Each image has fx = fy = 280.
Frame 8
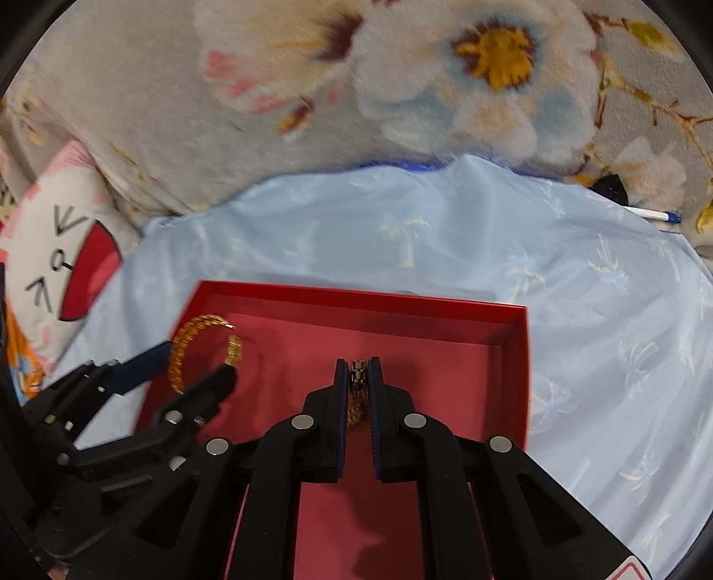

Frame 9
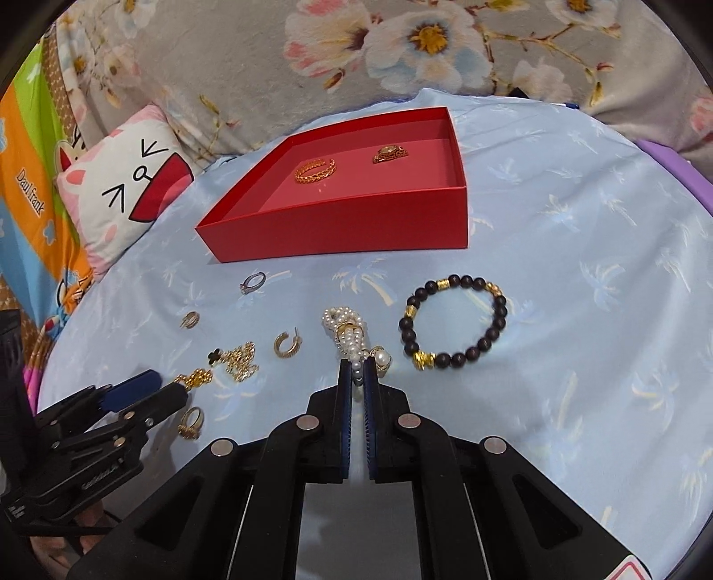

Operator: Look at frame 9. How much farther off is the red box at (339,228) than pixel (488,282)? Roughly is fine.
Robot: 4cm
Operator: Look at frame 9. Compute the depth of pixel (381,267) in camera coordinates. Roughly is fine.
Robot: 20cm
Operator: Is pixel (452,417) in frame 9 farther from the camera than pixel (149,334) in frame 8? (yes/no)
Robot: no
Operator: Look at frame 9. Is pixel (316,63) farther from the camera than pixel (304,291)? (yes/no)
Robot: yes
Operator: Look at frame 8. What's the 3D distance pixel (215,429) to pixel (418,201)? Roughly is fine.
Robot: 26cm
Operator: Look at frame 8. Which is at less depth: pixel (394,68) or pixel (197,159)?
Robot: pixel (394,68)
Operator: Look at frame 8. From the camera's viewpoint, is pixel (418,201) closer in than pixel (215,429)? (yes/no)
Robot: no
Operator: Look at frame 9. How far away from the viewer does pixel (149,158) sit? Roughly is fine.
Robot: 43cm
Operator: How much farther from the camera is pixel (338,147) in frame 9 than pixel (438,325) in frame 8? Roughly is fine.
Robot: 20cm
